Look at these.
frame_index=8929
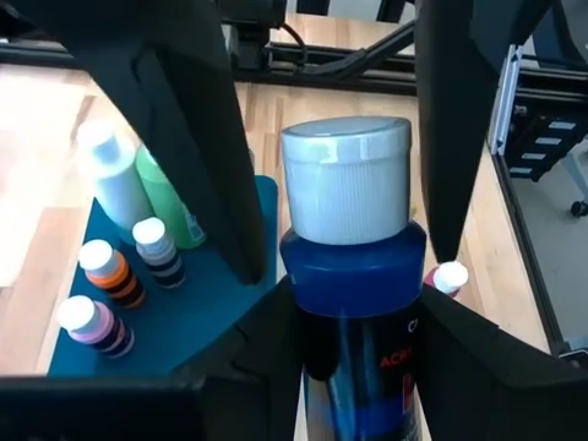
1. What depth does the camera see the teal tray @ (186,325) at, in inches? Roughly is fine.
17 inches.
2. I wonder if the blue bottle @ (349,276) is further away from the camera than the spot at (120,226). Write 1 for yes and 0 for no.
0
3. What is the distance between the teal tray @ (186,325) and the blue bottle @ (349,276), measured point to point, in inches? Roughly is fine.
15 inches.
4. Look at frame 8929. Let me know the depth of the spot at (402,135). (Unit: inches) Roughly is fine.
3 inches.
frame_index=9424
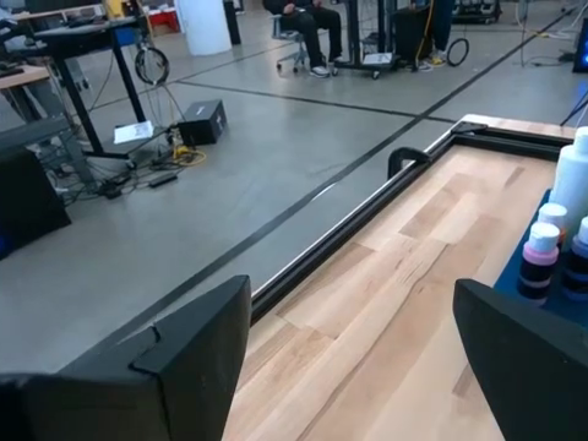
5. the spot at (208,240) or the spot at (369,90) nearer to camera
The spot at (208,240).
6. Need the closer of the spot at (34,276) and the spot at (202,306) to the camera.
The spot at (202,306).
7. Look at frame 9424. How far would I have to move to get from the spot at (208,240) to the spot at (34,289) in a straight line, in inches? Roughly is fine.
36 inches.
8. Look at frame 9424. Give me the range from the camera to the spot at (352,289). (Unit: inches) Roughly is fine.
20 inches.
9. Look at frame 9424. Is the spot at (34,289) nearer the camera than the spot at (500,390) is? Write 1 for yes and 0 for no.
0
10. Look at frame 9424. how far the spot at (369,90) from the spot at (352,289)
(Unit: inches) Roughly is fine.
149 inches.
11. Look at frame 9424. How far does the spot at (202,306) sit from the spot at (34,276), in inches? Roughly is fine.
100 inches.
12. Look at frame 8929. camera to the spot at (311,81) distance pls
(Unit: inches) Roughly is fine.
24 inches.
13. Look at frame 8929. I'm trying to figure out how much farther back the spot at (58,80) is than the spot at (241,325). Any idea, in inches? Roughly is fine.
20 inches.
